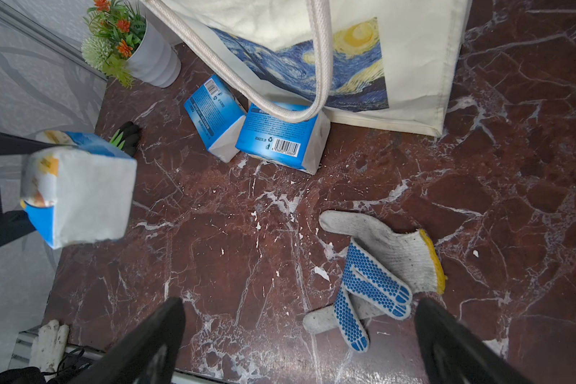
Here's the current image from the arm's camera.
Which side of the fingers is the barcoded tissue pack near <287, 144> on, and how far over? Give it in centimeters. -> 1.8 cm to the left.
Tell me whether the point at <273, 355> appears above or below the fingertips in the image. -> Below.
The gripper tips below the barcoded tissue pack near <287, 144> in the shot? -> Yes.
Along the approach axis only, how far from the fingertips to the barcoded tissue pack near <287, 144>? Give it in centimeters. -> 28.2 cm.
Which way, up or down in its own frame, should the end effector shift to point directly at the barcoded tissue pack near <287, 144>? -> Down.
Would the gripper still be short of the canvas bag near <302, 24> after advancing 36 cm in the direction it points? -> No.
